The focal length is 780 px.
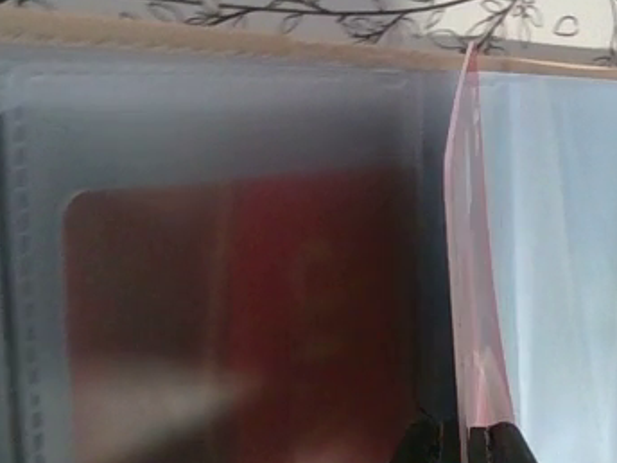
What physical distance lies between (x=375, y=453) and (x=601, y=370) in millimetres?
61

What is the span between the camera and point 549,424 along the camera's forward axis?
14.4 centimetres

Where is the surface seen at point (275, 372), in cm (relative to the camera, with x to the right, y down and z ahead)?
(-0.4, 1.8, 10.3)

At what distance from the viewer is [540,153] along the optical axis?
132 mm

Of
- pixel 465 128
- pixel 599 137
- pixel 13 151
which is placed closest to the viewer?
pixel 13 151

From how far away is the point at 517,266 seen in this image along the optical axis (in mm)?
131

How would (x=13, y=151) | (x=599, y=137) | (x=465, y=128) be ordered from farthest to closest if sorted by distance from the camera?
1. (x=599, y=137)
2. (x=465, y=128)
3. (x=13, y=151)

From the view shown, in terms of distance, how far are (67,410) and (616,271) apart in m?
0.107

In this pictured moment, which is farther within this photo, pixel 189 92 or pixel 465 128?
pixel 465 128

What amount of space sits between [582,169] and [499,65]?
1.16 inches

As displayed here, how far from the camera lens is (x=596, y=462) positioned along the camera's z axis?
15.5cm

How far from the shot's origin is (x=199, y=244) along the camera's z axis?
94mm

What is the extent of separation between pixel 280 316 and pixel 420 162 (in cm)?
3.1

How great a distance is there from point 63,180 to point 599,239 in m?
0.102

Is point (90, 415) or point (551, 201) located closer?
point (90, 415)

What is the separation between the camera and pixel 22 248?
84 millimetres

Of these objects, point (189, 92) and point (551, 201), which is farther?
point (551, 201)

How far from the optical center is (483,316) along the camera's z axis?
0.126 m

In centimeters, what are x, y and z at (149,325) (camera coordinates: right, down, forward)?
(-1.7, 1.0, 9.2)

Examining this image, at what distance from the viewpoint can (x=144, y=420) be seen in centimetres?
9.4

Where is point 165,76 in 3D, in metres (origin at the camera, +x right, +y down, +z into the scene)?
(-0.015, -0.017, 0.089)

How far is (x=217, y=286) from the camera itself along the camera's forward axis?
9.6 centimetres
